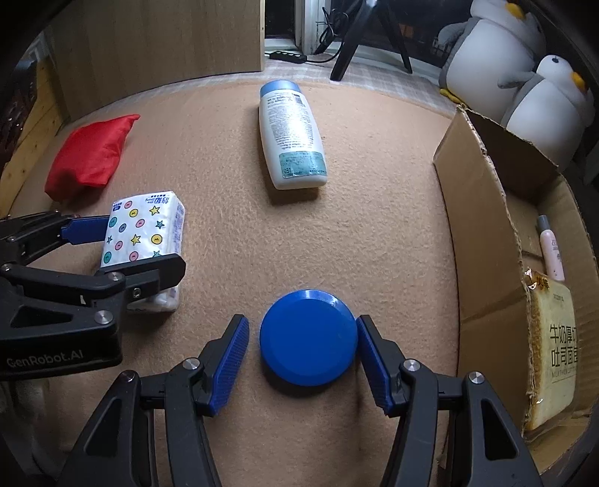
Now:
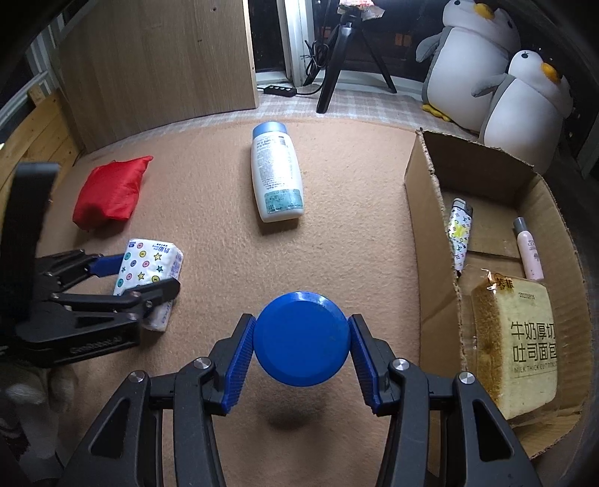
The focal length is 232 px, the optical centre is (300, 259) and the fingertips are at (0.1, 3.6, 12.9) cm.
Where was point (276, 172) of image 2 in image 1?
[293, 130]
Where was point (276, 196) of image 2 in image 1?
[295, 158]
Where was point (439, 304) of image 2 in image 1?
[496, 303]
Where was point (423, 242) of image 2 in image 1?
[464, 229]
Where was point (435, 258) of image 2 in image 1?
[487, 249]
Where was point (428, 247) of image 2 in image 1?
[473, 235]
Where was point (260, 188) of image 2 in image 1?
[273, 148]
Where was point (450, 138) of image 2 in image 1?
[488, 122]
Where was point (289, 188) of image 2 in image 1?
[310, 150]
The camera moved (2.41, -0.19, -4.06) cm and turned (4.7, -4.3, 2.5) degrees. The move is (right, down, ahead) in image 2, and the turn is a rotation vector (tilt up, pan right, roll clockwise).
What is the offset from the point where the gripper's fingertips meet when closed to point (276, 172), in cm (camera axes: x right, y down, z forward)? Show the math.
Same point in image 1: (293, 130)
Lens distortion: large, but it mostly cancels out here
Corrected for the turn = (293, 130) rotated by (-4.7, 4.3, -2.5) degrees = (305, 154)
Shift in x = 305 - 276 = 29 px
Pixels from centre = 305 - 300 = 5 px
Depth = (focal length × move right - pixels from centre × move ahead) / shift = (232 × 2.41 - 5 × (-4.06)) / 29 = (559.12 - (-20.3)) / 29 = 579.42 / 29 = 20.0 cm
Right of the camera ≈ -2.2 cm
Down from the camera ≈ -7.9 cm
From the fingertips = (right, down, depth) - fingertips = (-2.2, -7.9, 20.0) - (0.1, 3.6, 12.9) = (-2.3, -11.5, 7.1) cm
Between the fingers? no
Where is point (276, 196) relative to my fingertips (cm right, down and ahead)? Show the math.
Same point in image 1: (295, 158)
Lens distortion: small
Corrected for the turn = (295, 158) rotated by (-4.7, 4.3, -2.5) degrees = (308, 180)
Shift in x = 308 - 276 = 32 px
Pixels from centre = 308 - 300 = 8 px
Depth = (focal length × move right - pixels from centre × move ahead) / shift = (232 × 2.41 - 8 × (-4.06)) / 32 = (559.12 - (-32.48)) / 32 = 591.6 / 32 = 18.5 cm
Right of the camera ≈ -2.0 cm
Down from the camera ≈ -5.2 cm
From the fingertips = (right, down, depth) - fingertips = (-2.0, -5.2, 18.5) - (0.1, 3.6, 12.9) = (-2.1, -8.8, 5.6) cm
Between the fingers? no
